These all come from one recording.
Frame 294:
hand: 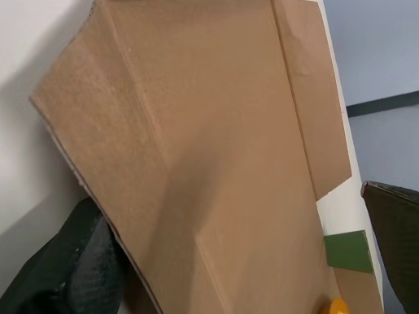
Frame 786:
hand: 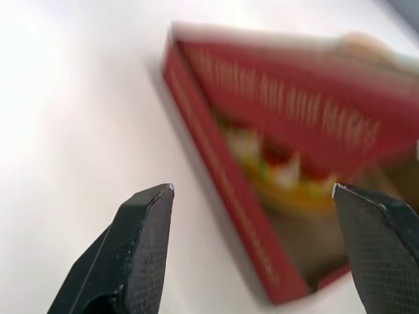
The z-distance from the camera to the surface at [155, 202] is 83 mm.
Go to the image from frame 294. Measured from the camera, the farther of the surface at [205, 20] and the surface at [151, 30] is the surface at [205, 20].
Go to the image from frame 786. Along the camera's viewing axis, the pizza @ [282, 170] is 229 mm out.
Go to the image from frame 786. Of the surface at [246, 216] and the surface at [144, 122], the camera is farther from the surface at [144, 122].
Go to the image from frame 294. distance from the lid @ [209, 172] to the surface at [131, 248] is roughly 63 mm
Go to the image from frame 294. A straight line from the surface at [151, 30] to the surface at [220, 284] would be 101 mm long.
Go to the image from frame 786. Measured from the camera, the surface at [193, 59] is 245 mm away.
